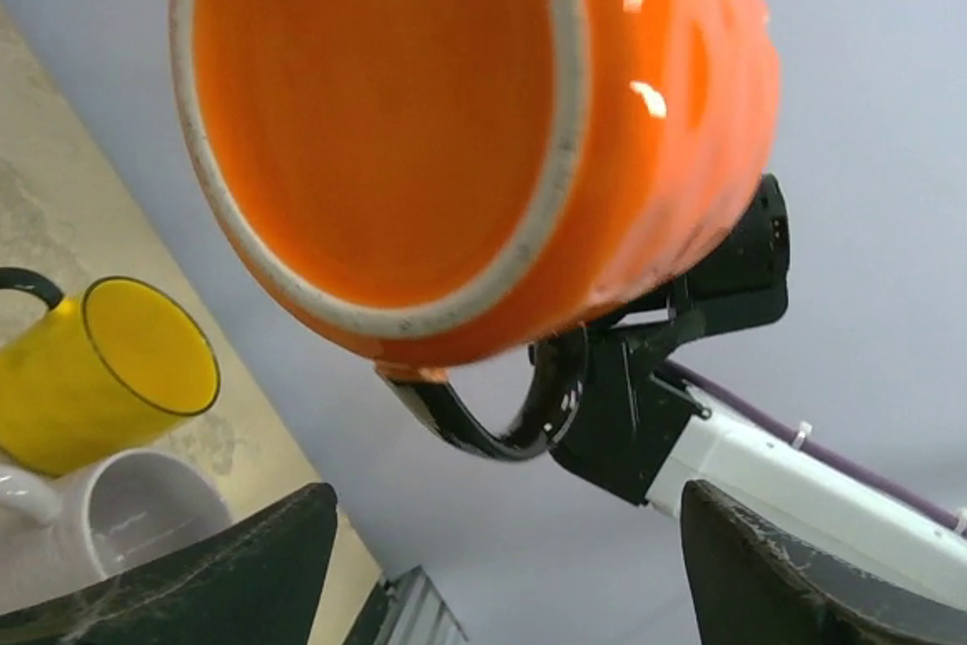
**Question:** Along the approach direction, how far is the black handle at (546, 413) past the fingertips (mm)?
**Answer:** The along-axis distance from the fingertips to the black handle at (546, 413) works out to 26 millimetres.

**Question:** Relative to where the hand is now, is the yellow mug left or right?
**Answer:** The side of the gripper that the yellow mug is on is the left.

**Question:** What's the camera's distance to the yellow mug (mm)?
**Answer:** The depth at the yellow mug is 322 millimetres.

**Question:** How far must I translate sideways so my jaws align with the black handle at (546, 413) (mm)?
**Answer:** The horizontal offset in the image from the tool tip to the black handle at (546, 413) is 9 millimetres to the right.

